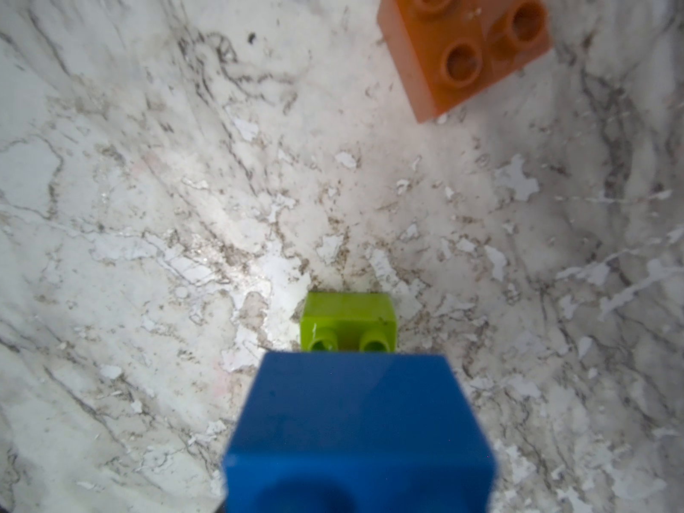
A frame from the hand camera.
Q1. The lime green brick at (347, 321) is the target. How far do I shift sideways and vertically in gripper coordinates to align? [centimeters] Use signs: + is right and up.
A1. (0.2, 2.7)

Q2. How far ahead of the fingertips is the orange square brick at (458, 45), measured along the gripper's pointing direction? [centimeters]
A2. 1.9

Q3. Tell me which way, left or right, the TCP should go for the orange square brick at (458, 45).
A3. right

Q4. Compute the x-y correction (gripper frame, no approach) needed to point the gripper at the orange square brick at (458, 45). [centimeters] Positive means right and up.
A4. (2.7, 9.9)

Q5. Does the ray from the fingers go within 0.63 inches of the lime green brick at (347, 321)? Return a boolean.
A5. false

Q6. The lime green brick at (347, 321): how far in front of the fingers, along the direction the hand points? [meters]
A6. 0.013

